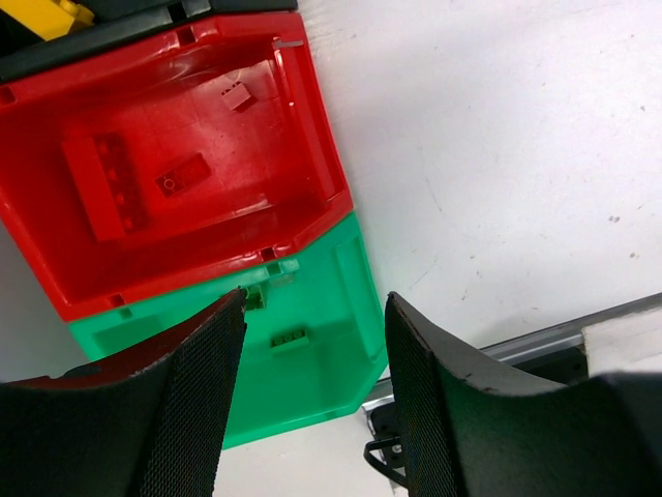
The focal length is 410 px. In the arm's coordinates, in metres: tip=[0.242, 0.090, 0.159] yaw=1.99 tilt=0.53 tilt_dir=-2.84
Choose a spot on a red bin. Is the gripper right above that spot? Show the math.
Red bin: at (316, 129)
Going straight down, the gripper lands at: (310, 228)
Gap right in the image ≈ 0.004 m
Gap up in the image ≈ 0.053 m
Image right, in the arm's axes = (cos(yaw), sin(yaw)) = (cos(1.99), sin(1.99)) = (-0.407, 0.913)
Image up, in the arm's axes = (-sin(yaw), cos(yaw)) = (-0.913, -0.407)
Move = gap right * image right + gap up * image up = 0.004 * (-0.407, 0.913) + 0.053 * (-0.913, -0.407) = (-0.050, -0.018) m
New position = tip + move = (0.242, 0.090) + (-0.050, -0.018) = (0.192, 0.072) m
Distance to move = sqrt((-0.050)^2 + (-0.018)^2) = 0.053 m
Lined up (within 0.02 m)? 0.053 >= 0.02, so no
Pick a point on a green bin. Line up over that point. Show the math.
Green bin: at (357, 274)
Going straight down, the gripper lands at: (310, 228)
Gap right in the image ≈ 0.031 m
Gap up in the image ≈ -0.041 m
Image right, in the arm's axes = (cos(yaw), sin(yaw)) = (cos(1.99), sin(1.99)) = (-0.407, 0.913)
Image up, in the arm's axes = (-sin(yaw), cos(yaw)) = (-0.913, -0.407)
Move = gap right * image right + gap up * image up = 0.031 * (-0.407, 0.913) + (-0.041) * (-0.913, -0.407) = (0.025, 0.045) m
New position = tip + move = (0.242, 0.090) + (0.025, 0.045) = (0.267, 0.135) m
Distance to move = sqrt(0.025^2 + 0.045^2) = 0.051 m
Already lined up (within 0.02 m)? 0.051 >= 0.02, so no
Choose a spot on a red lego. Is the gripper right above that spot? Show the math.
Red lego: at (181, 176)
Going straight down, the gripper lands at: (310, 228)
Gap right in the image ≈ -0.087 m
Gap up in the image ≈ 0.020 m
Image right, in the arm's axes = (cos(yaw), sin(yaw)) = (cos(1.99), sin(1.99)) = (-0.407, 0.913)
Image up, in the arm's axes = (-sin(yaw), cos(yaw)) = (-0.913, -0.407)
Move = gap right * image right + gap up * image up = -0.087 * (-0.407, 0.913) + 0.020 * (-0.913, -0.407) = (0.017, -0.088) m
New position = tip + move = (0.242, 0.090) + (0.017, -0.088) = (0.259, 0.002) m
Distance to move = sqrt(0.017^2 + (-0.088)^2) = 0.090 m
Lined up (within 0.02 m)? 0.090 >= 0.02, so no
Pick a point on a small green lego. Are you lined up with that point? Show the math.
Small green lego: at (288, 338)
Going straight down, the gripper lands at: (310, 228)
Gap right in the image ≈ -0.019 m
Gap up in the image ≈ -0.111 m
Image right, in the arm's axes = (cos(yaw), sin(yaw)) = (cos(1.99), sin(1.99)) = (-0.407, 0.913)
Image up, in the arm's axes = (-sin(yaw), cos(yaw)) = (-0.913, -0.407)
Move = gap right * image right + gap up * image up = -0.019 * (-0.407, 0.913) + (-0.111) * (-0.913, -0.407) = (0.109, 0.028) m
New position = tip + move = (0.242, 0.090) + (0.109, 0.028) = (0.351, 0.118) m
Distance to move = sqrt(0.109^2 + 0.028^2) = 0.113 m
Lined up (within 0.02 m)? 0.113 >= 0.02, so no
